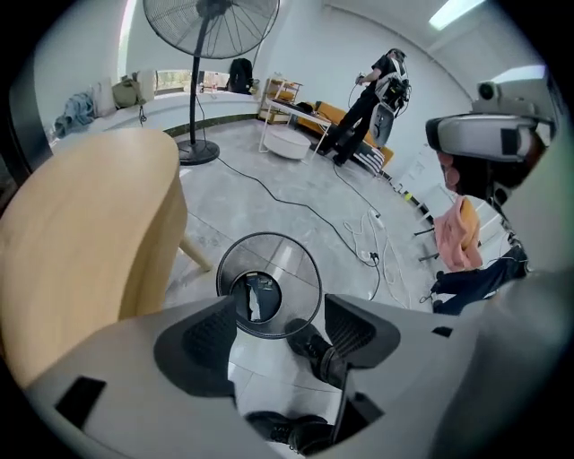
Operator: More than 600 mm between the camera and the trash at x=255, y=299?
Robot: nope
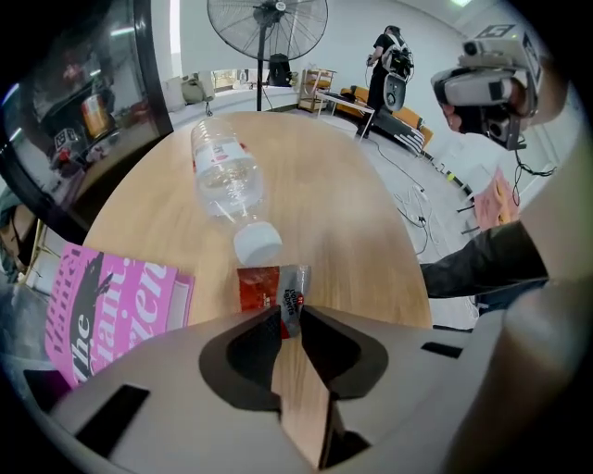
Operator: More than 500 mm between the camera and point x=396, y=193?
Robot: yep
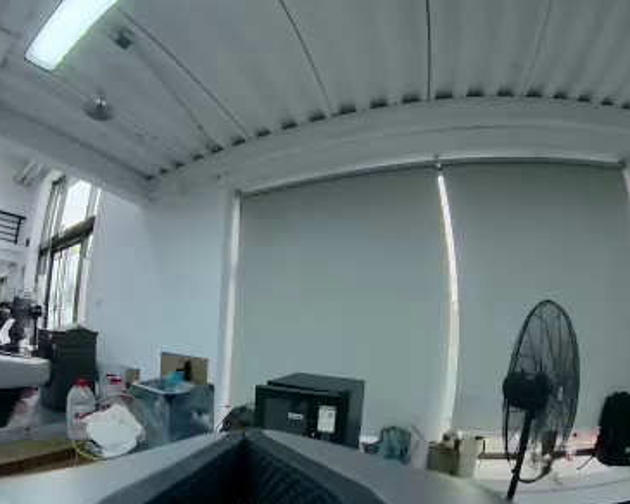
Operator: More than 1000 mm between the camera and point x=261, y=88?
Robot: yep
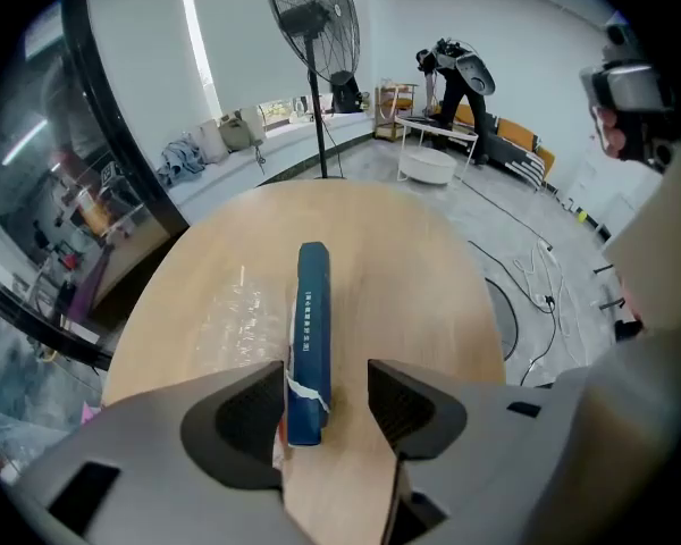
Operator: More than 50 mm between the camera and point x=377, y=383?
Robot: yep
